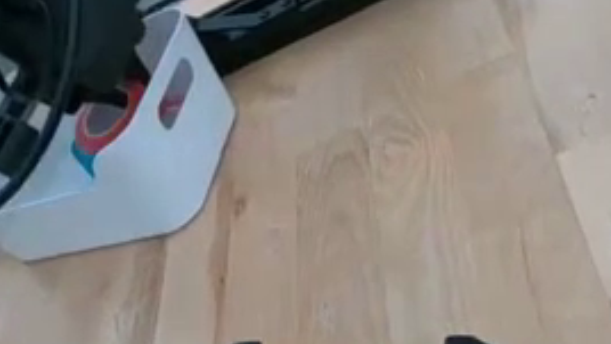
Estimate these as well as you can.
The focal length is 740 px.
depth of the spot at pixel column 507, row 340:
30.5 centimeters.
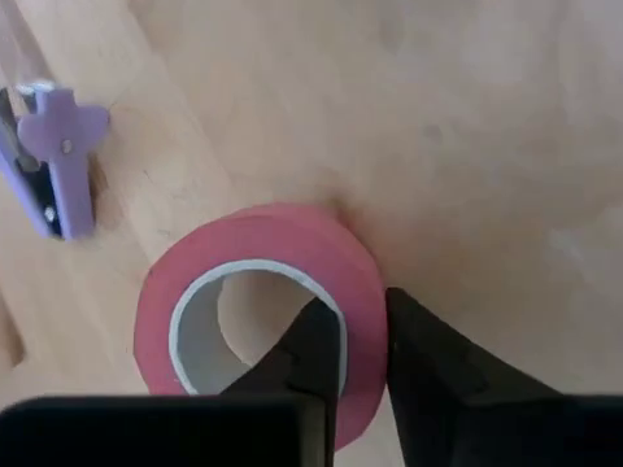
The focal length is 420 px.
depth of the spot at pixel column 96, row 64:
14.6 centimeters.
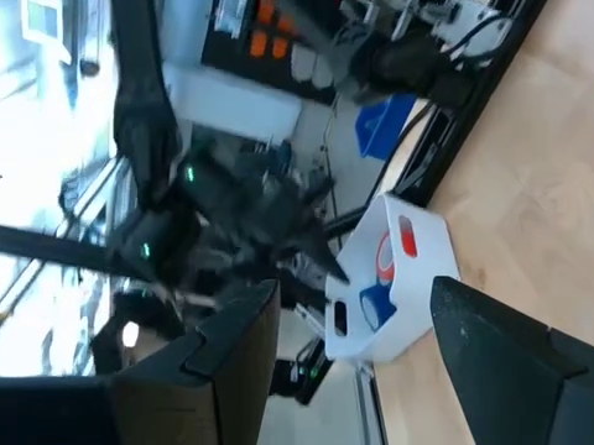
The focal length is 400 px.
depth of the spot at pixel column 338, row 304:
56.5 centimeters.
